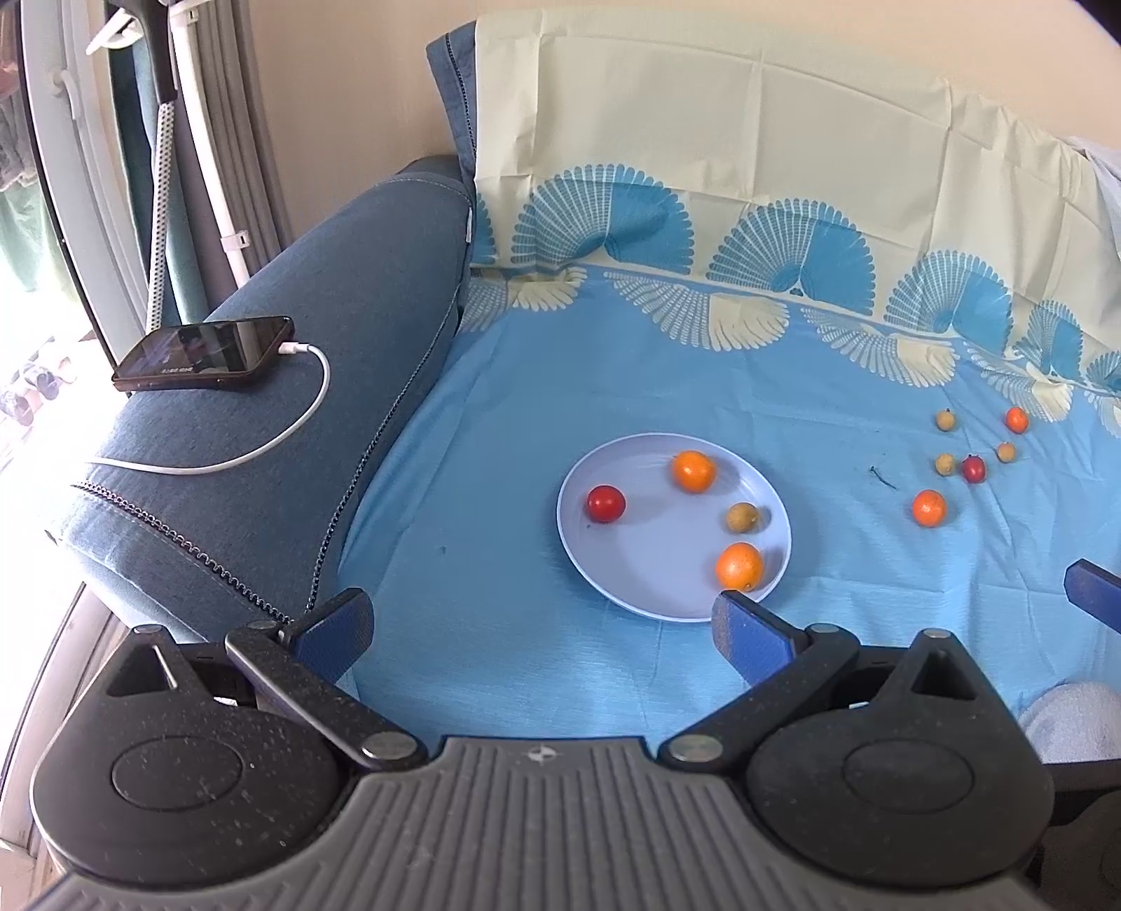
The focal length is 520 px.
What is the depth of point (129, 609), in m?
0.24
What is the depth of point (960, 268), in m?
0.57
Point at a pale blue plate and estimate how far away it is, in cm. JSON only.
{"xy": [631, 561], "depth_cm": 39.8}
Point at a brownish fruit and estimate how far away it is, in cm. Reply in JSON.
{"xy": [743, 517], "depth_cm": 40.3}
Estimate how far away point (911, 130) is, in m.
0.49
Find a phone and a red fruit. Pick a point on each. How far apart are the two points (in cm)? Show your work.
Phone: at (204, 352), depth ≈ 31.8 cm
Red fruit: at (604, 503), depth ≈ 41.2 cm
Gap in the image plane ≈ 31.9 cm
Depth gap = 41.2 - 31.8 = 9.4 cm
Distance = √(gap in the image plane² + depth gap²) = √(31.9² + 9.4²) = 33.3 cm
